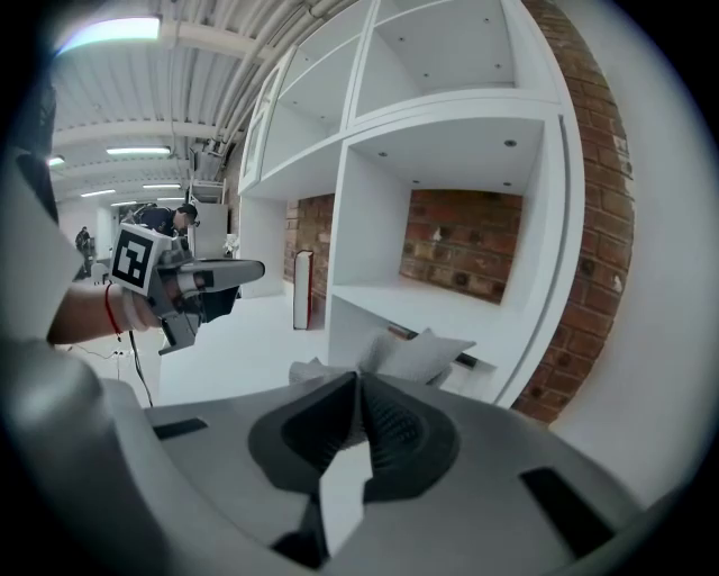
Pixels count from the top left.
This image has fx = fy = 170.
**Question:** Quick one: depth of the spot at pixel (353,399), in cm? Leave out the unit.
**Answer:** 10.1

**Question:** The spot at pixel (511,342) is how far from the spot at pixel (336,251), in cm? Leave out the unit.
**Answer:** 27.6

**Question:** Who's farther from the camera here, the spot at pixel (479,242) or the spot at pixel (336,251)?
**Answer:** spot at pixel (479,242)

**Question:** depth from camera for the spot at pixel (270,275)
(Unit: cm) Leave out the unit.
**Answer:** 84.6

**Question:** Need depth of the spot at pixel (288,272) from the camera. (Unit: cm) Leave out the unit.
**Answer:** 100.6

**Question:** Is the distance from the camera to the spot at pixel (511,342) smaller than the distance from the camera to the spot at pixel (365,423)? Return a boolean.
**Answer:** false

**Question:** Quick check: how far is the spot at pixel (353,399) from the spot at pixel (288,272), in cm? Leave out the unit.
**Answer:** 102.4

